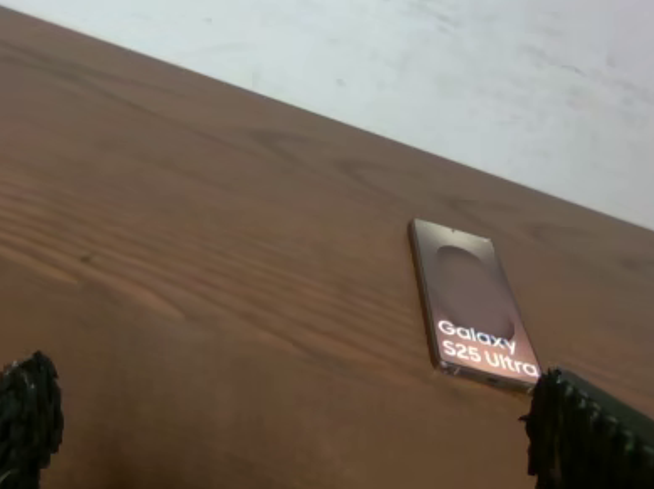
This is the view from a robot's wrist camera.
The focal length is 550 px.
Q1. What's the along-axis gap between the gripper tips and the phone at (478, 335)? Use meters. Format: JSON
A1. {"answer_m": 0.224}

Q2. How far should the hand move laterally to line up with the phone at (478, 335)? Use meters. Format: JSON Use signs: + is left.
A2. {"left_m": -0.124}

